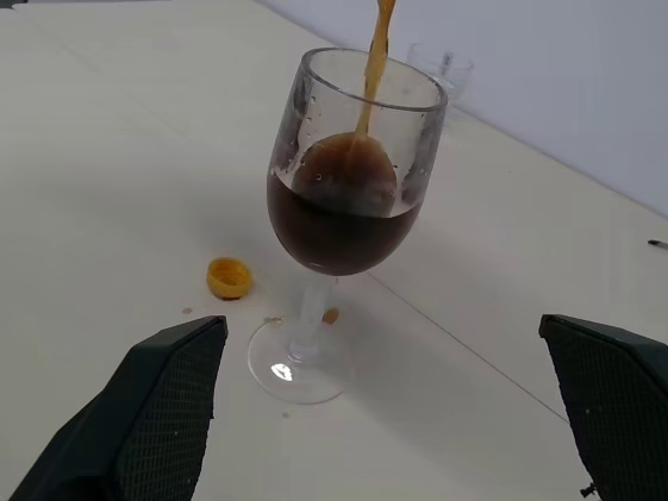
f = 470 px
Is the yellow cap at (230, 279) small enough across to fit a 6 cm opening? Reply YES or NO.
YES
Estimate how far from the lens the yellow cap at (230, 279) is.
31.8 cm
